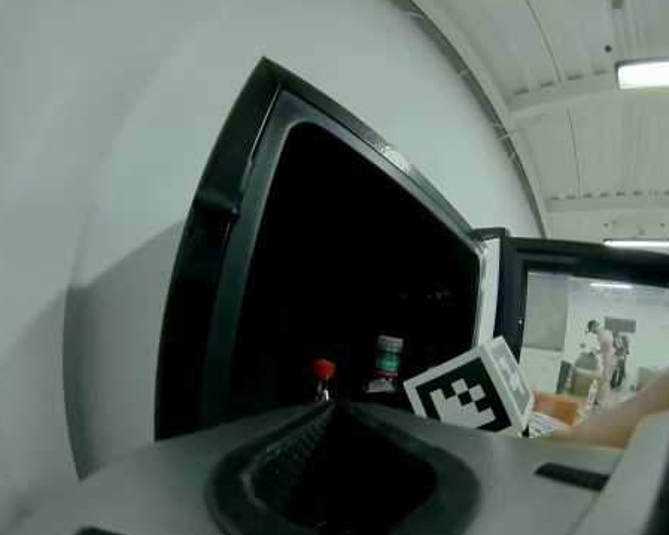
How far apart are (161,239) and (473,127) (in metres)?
1.840

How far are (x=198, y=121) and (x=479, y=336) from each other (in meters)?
0.660

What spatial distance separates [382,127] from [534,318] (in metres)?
0.741

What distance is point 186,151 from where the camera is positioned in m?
0.383

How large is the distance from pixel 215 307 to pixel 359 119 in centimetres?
17.2

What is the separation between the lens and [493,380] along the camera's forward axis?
0.112 metres

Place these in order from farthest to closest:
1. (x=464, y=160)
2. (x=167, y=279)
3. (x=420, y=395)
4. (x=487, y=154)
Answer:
(x=487, y=154) > (x=464, y=160) > (x=167, y=279) > (x=420, y=395)

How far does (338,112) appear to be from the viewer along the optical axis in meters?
0.154

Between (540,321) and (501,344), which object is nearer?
(501,344)

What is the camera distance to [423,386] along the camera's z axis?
13.7 cm

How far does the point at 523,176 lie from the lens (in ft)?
7.134

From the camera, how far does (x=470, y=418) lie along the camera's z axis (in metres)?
0.109

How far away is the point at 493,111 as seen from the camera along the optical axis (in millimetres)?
1541

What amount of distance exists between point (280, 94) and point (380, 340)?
31.5 centimetres

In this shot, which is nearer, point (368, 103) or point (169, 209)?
point (169, 209)

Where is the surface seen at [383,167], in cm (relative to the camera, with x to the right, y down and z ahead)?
(4.1, -8.4, 18.0)

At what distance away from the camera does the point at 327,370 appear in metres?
0.272

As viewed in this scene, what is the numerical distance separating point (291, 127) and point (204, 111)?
0.446 metres

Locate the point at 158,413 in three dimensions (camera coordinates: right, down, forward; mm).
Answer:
(-83, 67, 76)

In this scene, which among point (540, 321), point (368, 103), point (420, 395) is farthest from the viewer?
point (368, 103)

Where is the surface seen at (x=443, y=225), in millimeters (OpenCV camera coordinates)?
(125, -50, 247)

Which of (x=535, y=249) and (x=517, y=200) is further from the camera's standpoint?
(x=517, y=200)

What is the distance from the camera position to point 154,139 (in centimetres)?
34.1
